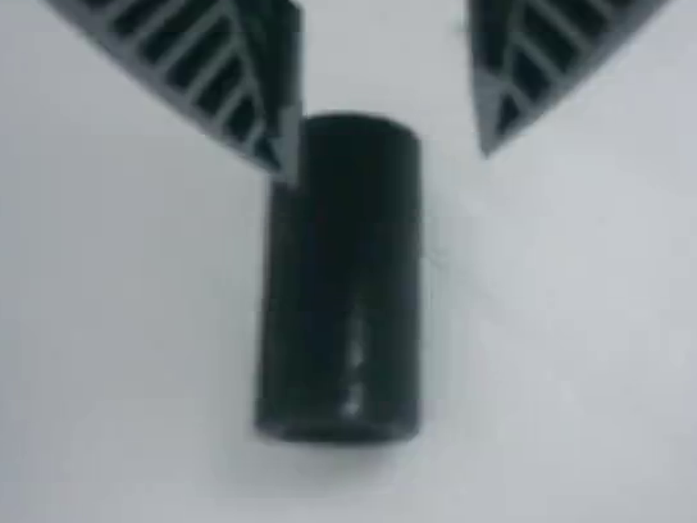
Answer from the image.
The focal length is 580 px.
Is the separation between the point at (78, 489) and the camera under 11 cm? No.
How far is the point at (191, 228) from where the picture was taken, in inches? 6.1 in.
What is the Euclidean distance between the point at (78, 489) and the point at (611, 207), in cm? 17.1 cm.
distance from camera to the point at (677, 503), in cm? 18.2 cm.
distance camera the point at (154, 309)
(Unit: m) 0.160 m.
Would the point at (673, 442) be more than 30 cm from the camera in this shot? No.
